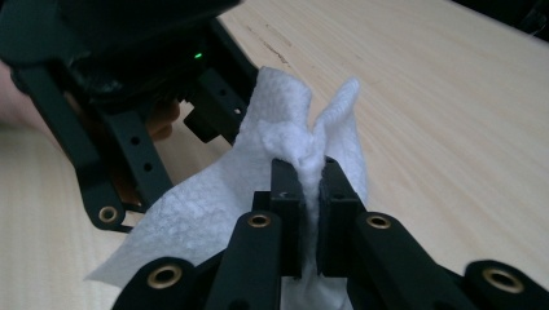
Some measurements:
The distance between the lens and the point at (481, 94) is 11.1 inches.
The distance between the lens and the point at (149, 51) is 3.9 inches.
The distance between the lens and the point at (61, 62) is 3.5 inches.
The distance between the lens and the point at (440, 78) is 11.7 inches.
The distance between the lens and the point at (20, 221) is 6.6 inches.
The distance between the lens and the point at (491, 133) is 9.6 inches.
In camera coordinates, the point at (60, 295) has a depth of 5.6 inches.
